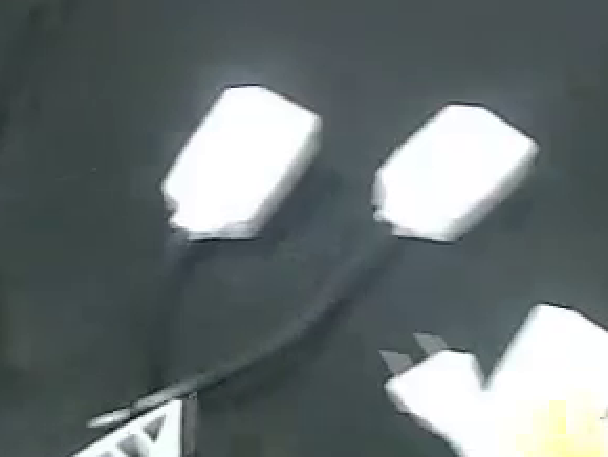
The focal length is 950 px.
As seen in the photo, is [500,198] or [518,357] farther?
[500,198]

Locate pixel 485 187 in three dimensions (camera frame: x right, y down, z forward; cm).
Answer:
(6.2, -1.4, 33.5)

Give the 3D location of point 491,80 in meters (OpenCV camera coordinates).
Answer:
(0.074, -0.058, 0.386)

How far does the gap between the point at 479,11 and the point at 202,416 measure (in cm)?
21.9

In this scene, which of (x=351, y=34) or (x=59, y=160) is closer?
(x=59, y=160)

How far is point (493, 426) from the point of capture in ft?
0.920

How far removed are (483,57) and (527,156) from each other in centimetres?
6.0

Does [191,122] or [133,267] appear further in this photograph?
[191,122]

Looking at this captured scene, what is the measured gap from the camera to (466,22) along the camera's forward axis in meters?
0.405

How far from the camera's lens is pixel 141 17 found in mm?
385

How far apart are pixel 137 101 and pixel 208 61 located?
0.035 metres

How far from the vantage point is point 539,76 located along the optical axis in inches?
15.37

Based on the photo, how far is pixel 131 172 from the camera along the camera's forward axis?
13.26 inches

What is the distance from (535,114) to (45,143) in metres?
0.187

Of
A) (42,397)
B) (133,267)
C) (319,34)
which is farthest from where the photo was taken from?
(319,34)

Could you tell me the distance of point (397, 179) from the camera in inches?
13.43

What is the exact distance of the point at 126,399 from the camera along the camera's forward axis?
0.935ft

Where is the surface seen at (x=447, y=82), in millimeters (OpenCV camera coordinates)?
(56, -57, 382)

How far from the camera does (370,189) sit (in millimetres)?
345

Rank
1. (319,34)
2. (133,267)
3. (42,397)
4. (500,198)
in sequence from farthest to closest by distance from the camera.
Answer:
(319,34) → (500,198) → (133,267) → (42,397)

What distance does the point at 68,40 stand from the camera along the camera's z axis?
1.219 feet

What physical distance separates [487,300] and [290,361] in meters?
0.072

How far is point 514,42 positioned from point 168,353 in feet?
0.660
